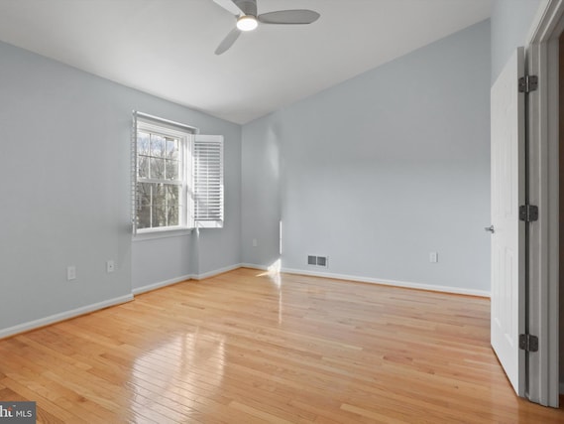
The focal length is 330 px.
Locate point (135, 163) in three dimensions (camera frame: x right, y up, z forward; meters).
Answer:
(-1.68, 0.56, 3.78)

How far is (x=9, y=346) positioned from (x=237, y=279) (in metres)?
2.62

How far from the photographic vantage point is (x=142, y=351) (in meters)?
2.47

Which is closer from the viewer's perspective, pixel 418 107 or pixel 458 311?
pixel 458 311

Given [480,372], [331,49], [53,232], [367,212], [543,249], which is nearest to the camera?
[543,249]

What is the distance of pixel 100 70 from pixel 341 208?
10.8 ft

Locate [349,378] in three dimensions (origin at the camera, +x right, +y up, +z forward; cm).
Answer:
(42, -104, 206)

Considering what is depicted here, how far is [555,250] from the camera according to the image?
5.65 ft

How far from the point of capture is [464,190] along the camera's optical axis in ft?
12.9

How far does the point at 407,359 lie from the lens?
2.31 m

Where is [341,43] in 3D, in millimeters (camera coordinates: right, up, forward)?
(667, 1886, 3677)

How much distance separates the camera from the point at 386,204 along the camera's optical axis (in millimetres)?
4384

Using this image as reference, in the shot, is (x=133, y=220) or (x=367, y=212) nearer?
(x=133, y=220)

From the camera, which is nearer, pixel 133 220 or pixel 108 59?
pixel 108 59

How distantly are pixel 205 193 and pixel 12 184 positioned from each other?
2.22 m

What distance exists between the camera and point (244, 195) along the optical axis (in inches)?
219

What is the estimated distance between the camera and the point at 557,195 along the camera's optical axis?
171 centimetres

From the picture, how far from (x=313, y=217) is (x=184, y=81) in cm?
251

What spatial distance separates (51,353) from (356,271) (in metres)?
3.49

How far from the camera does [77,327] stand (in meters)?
2.98

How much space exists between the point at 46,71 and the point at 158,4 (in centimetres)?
129

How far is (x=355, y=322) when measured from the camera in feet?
10.0

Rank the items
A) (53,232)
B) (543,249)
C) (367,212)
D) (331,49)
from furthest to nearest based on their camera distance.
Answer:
1. (367,212)
2. (331,49)
3. (53,232)
4. (543,249)
